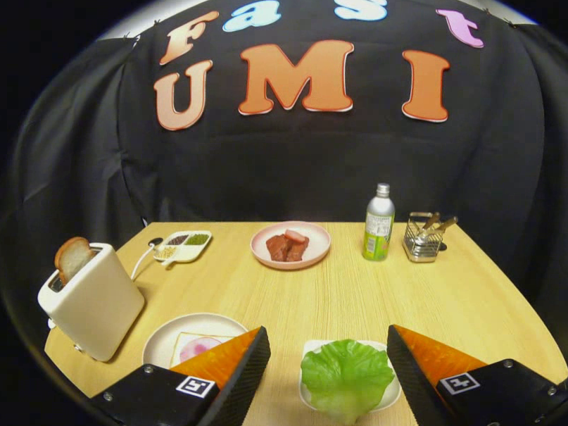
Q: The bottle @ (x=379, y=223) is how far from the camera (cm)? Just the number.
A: 46.2
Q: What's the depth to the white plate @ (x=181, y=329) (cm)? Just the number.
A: 32.5
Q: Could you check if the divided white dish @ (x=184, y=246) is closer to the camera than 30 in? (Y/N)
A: Y
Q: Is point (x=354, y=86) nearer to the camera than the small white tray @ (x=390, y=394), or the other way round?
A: small white tray @ (x=390, y=394)
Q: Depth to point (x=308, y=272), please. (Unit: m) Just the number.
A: 0.498
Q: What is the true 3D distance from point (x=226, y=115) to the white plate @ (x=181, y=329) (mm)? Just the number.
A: 732
